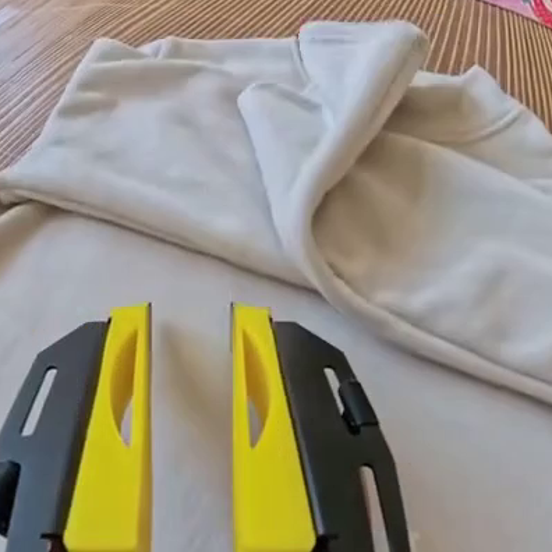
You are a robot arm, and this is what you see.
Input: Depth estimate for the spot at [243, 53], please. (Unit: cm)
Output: 28.3
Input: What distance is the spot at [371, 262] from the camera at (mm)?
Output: 194
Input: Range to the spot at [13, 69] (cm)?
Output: 34.0
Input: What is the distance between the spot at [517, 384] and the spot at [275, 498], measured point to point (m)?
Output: 0.151
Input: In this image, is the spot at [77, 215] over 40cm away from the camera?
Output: No.
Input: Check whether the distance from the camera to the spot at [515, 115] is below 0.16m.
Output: No.
